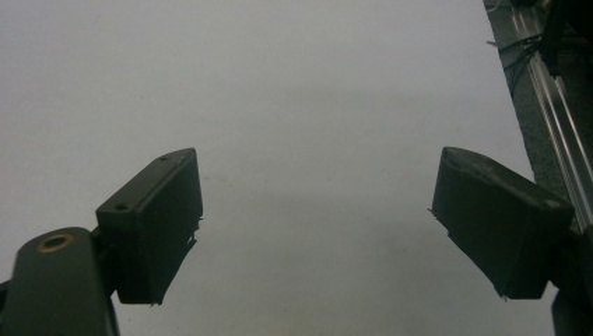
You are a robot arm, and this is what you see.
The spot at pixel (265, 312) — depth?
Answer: Approx. 114 mm
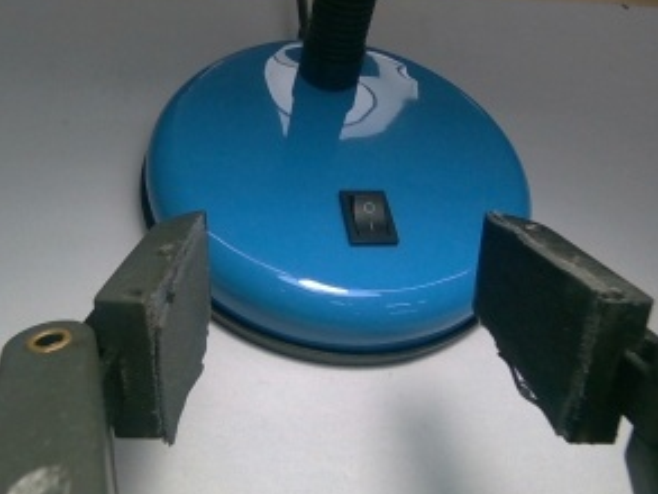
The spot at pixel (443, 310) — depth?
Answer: Approx. 149 mm
